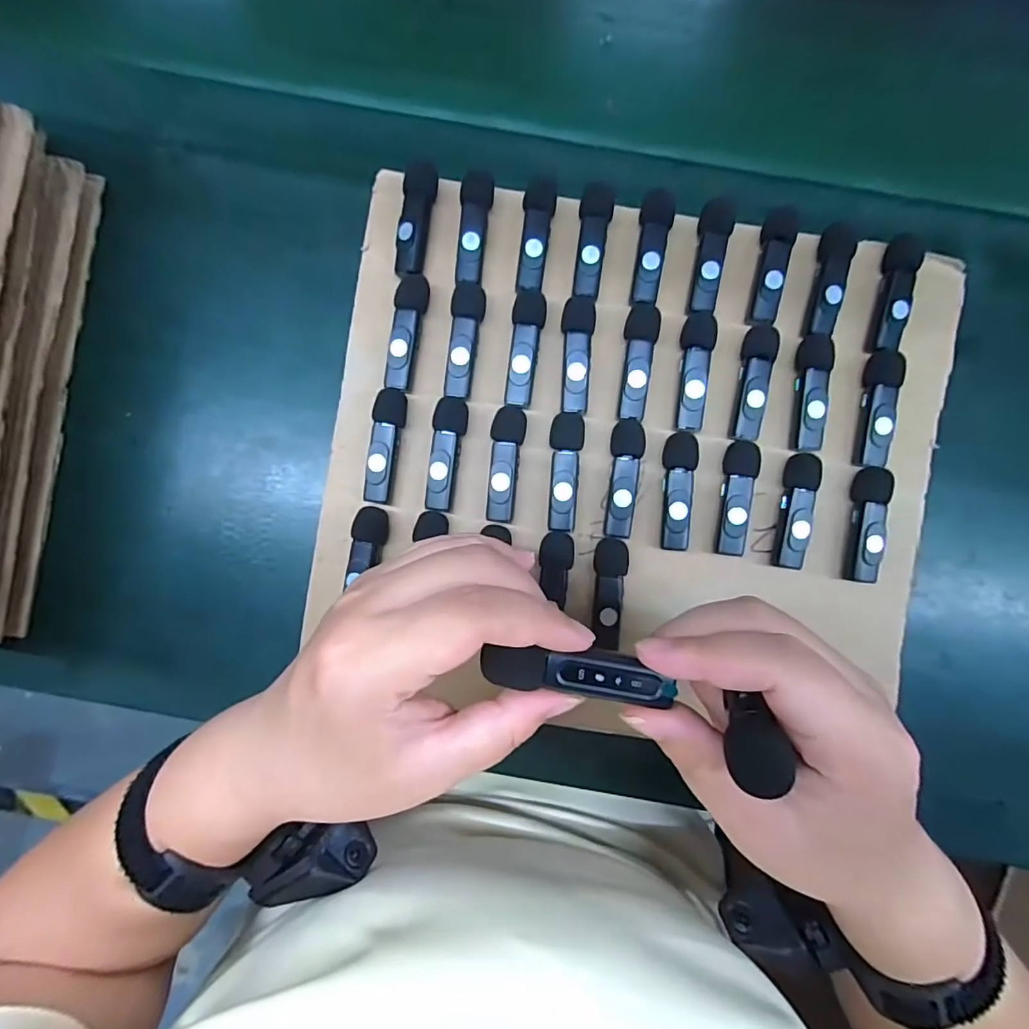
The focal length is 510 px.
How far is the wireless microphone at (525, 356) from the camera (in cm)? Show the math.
Edges: (532, 290), (517, 406)
Physical span parallel to the image plane ~ 6.6 cm
Span in pixels = sqrt((532 - 517)**2 + (406 - 290)**2) = 117 px
Depth = focal length * physical span / span in pixels = 510 * 6.6 / 117 = 28.8 cm
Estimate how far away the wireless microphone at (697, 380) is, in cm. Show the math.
Edges: (702, 312), (683, 430)
Physical span parallel to the image plane ~ 6.8 cm
Span in pixels = sqrt((702 - 683)**2 + (430 - 312)**2) = 120 px
Depth = focal length * physical span / span in pixels = 510 * 6.8 / 120 = 28.9 cm
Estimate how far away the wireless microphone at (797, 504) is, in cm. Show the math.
Edges: (806, 453), (786, 568)
Physical span parallel to the image plane ~ 6.6 cm
Span in pixels = sqrt((806 - 786)**2 + (568 - 453)**2) = 117 px
Depth = focal length * physical span / span in pixels = 510 * 6.6 / 117 = 28.8 cm
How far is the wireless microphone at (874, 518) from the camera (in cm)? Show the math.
Edges: (875, 467), (860, 582)
Physical span parallel to the image plane ~ 6.6 cm
Span in pixels = sqrt((875 - 860)**2 + (582 - 467)**2) = 116 px
Depth = focal length * physical span / span in pixels = 510 * 6.6 / 116 = 29.0 cm
